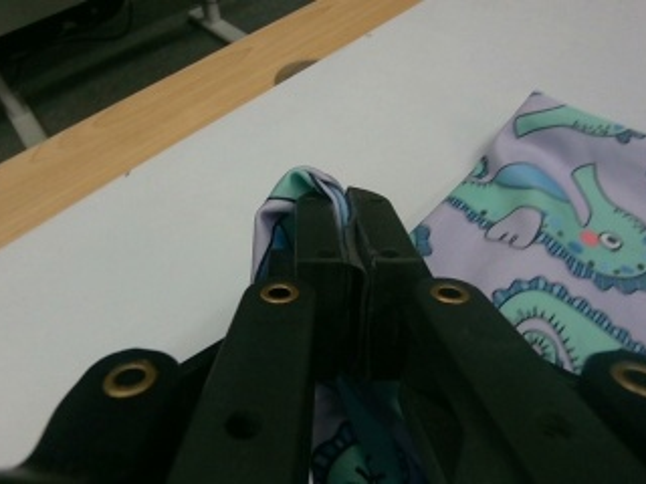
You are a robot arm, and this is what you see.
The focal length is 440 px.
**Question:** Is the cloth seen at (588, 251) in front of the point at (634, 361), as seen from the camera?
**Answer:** No.

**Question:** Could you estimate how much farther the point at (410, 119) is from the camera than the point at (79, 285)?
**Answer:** About 60 mm.

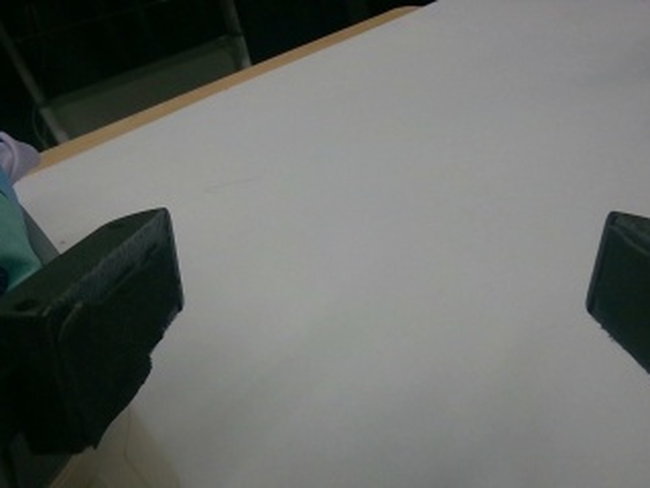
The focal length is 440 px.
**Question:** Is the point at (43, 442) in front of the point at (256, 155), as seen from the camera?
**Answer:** Yes.

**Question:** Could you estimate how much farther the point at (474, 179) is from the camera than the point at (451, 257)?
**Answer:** About 44 mm.

